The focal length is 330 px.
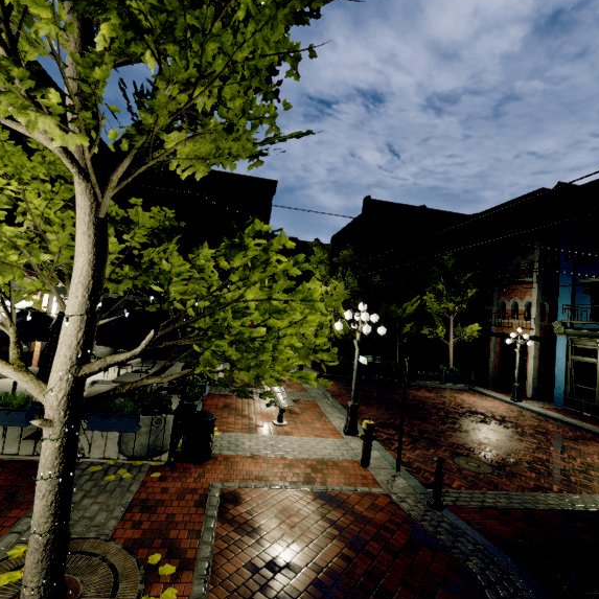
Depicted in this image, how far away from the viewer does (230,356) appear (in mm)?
3012

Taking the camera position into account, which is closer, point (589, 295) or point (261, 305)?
point (261, 305)

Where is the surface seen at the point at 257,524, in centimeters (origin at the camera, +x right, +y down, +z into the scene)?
(-64, 337, 514)

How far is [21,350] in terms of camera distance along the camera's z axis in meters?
3.31

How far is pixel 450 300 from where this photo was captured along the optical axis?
19242 mm

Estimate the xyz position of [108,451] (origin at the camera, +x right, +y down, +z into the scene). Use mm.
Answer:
(-3906, 3074, 6838)

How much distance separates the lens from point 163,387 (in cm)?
1056

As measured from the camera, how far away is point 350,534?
5169 millimetres

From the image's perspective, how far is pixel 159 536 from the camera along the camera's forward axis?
464 centimetres

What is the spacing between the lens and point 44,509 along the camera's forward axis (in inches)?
125

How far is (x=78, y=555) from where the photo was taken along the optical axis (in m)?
4.09

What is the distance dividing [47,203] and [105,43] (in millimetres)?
2264

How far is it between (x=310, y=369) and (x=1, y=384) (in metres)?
13.9

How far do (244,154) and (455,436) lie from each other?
36.2 feet

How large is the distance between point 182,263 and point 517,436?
44.1ft

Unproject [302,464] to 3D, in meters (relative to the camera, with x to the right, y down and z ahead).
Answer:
(0.05, 3.54, 7.34)

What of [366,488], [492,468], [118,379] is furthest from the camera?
[118,379]

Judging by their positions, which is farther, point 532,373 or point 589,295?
point 532,373

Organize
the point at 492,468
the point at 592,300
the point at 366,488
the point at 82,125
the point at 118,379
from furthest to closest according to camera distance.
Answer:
the point at 592,300, the point at 118,379, the point at 492,468, the point at 366,488, the point at 82,125

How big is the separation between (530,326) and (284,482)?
18.5 meters

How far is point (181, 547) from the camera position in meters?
4.49

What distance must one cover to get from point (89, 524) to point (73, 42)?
5.70 metres
